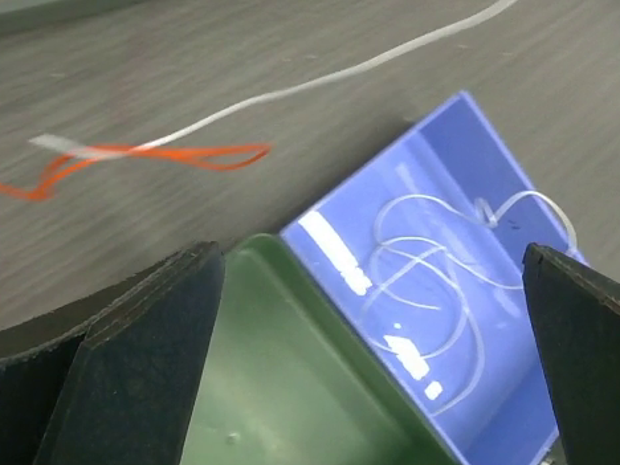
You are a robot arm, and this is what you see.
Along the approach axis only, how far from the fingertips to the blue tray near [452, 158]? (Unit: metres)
0.204 metres or so.

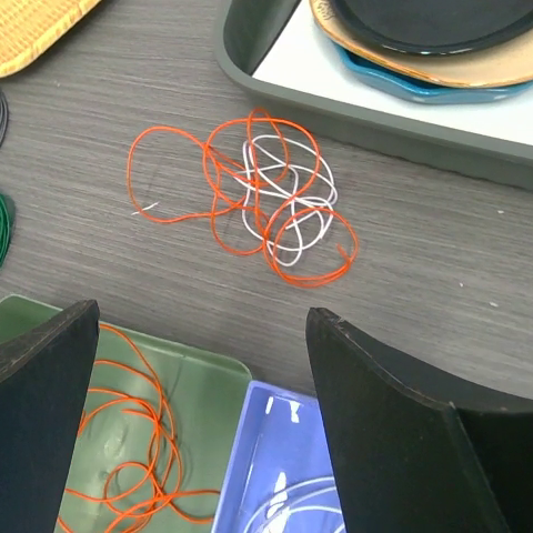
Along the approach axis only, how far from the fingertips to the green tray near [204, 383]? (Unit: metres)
0.048 metres or so.

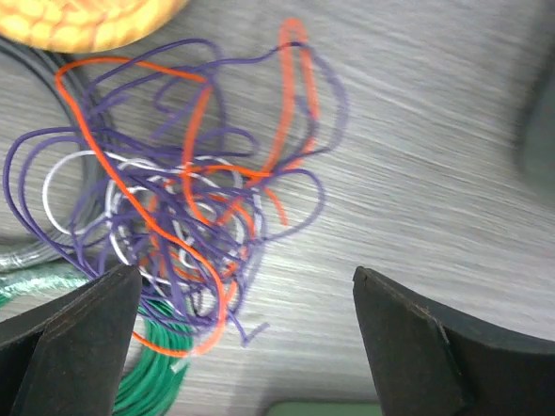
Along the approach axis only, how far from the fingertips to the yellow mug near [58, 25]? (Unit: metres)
0.070 metres or so.

